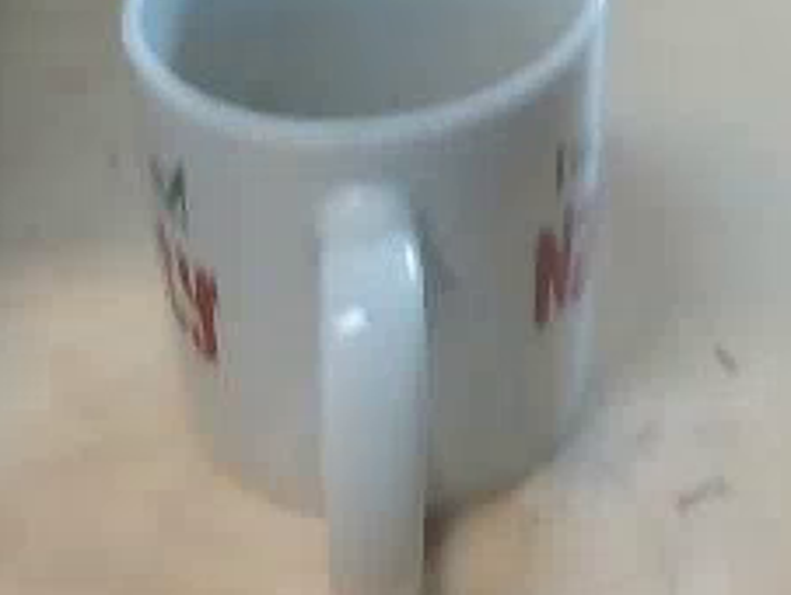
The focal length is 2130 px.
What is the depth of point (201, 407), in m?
0.406
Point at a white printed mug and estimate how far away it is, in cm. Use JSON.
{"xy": [281, 295], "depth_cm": 36.0}
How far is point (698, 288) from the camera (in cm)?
43.3
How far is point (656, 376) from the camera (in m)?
0.418
